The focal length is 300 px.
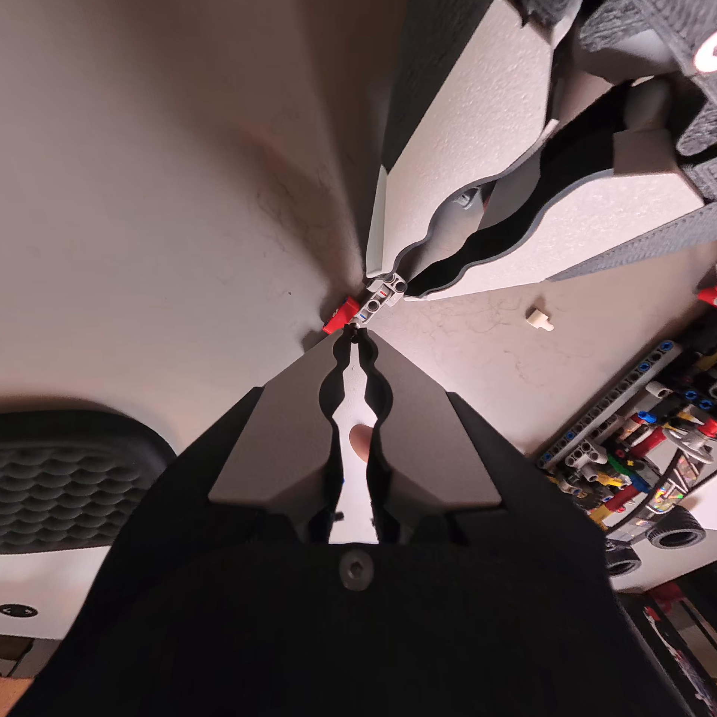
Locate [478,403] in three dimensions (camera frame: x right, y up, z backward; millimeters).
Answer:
(82, -31, -206)

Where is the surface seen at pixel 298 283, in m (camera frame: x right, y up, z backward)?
(-0.030, 0.038, -0.153)

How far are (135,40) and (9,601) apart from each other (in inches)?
19.36

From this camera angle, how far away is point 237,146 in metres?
0.12

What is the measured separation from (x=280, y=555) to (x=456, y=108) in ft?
0.32

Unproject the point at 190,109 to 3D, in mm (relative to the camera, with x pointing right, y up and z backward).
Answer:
(-64, 94, -114)

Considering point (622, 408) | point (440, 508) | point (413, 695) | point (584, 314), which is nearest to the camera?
point (413, 695)

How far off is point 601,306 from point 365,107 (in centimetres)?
16.1

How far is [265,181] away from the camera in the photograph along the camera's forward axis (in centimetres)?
12.9

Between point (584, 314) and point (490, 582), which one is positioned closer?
point (490, 582)

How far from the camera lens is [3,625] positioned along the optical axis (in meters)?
0.33

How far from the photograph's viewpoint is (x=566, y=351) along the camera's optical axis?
18.7 cm

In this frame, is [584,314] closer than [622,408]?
Yes

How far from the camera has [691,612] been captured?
5.332 feet

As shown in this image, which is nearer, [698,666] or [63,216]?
[63,216]

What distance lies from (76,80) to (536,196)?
163mm

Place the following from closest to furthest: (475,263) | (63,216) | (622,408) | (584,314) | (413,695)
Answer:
(413,695) < (475,263) < (63,216) < (584,314) < (622,408)

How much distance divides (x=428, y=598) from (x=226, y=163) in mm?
155

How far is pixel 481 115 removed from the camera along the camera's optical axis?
68mm

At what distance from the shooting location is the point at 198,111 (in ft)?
0.38

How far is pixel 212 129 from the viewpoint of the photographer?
4.65 inches

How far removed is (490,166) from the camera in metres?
0.08

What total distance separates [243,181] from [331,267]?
0.169ft
